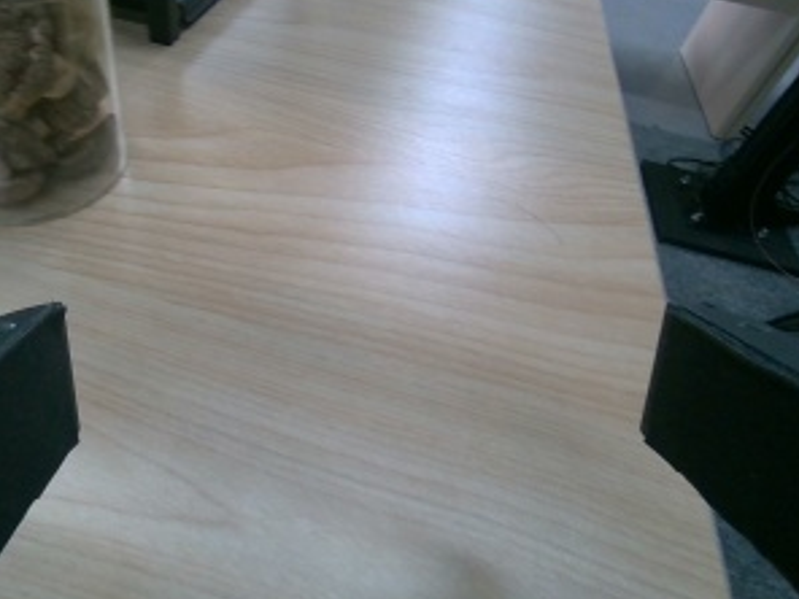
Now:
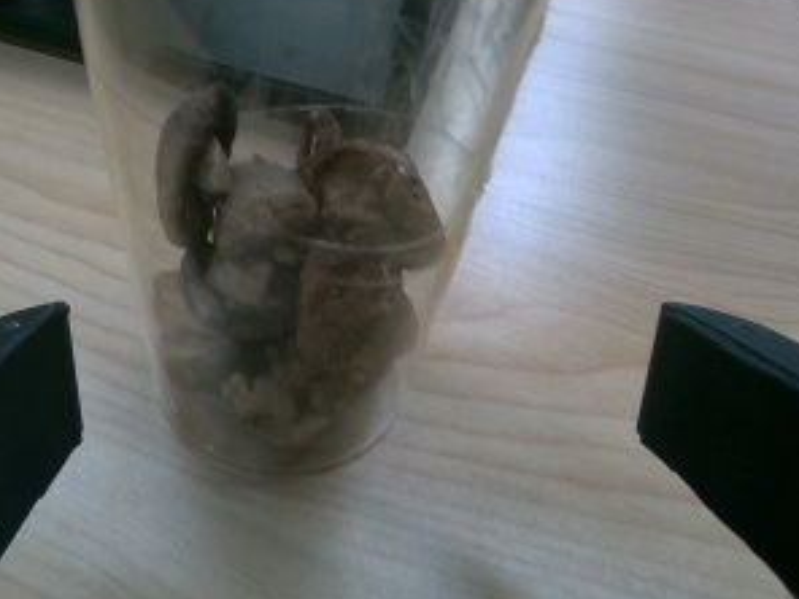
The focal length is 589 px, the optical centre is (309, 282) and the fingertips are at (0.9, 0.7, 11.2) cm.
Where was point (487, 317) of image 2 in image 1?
[207, 135]
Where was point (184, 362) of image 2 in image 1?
out of view
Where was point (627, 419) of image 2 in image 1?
[297, 195]
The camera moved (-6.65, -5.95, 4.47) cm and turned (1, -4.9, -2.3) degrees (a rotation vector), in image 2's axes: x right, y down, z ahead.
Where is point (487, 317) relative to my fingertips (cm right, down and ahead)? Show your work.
Same point in image 1: (207, 135)
Lens distortion: small
With the camera's turn undone = (207, 135) rotated by (-1, 4.9, 2.3) degrees = (264, 144)
Disparity in x = 264 − 487 = -223 px
Pixels from centre = 264 − 309 = -45 px
Depth = (focal length × move right − pixels from centre × move ahead) ÷ disparity = (589 × (-6.65) − (-45) × 4.47) ÷ (-223) = (-3916.85 − (-201.15)) ÷ (-223) = -3715.7 ÷ (-223) = 16.7 cm
Right of the camera = (x − centre x) × depth ÷ focal length = (487 − 309) × 16.7 ÷ 589 = 5.0 cm
Down from the camera = (y − centre y) × depth ÷ focal length = (317 − 282) × 16.7 ÷ 589 = 1.0 cm
From the fingertips = (right, down, depth) − fingertips = (5.0, 1.0, 16.7) − (0.9, 0.7, 11.2) = (4.1, 0.3, 5.5) cm
If I closed now, would that point be between the fingertips? no
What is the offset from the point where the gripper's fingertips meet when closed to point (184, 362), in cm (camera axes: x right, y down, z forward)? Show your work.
Same point in image 1: out of view, so can't triangulate
Depth ≈ 12.0 cm
Right of the camera = (x − centre x) × depth ÷ focal length = (184 − 309) × 12.0 ÷ 589 = -2.5 cm
Down from the camera = (y − centre y) × depth ÷ focal length = (362 − 282) × 12.0 ÷ 589 = 1.6 cm
From the fingertips = (right, down, depth) − fingertips = (-2.5, 1.6, 12.0) − (0.9, 0.7, 11.2) = (-3.4, 0.9, 0.8) cm
If I closed now, would that point be between the fingertips? maybe
